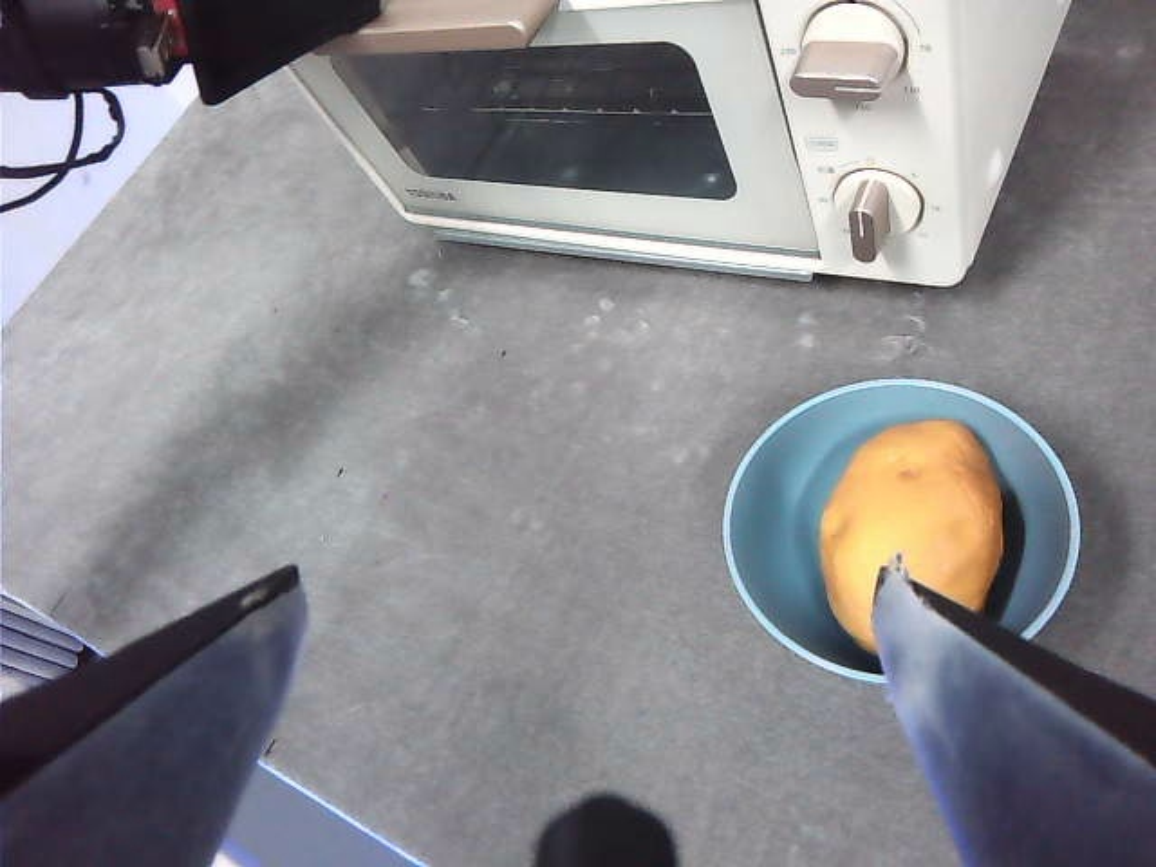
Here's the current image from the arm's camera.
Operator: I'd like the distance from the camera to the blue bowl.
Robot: ~35.1 centimetres
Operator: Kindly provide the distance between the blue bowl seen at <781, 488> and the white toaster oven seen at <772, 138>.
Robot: ~14.8 centimetres
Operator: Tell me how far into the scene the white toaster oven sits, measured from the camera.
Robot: ~34.3 centimetres
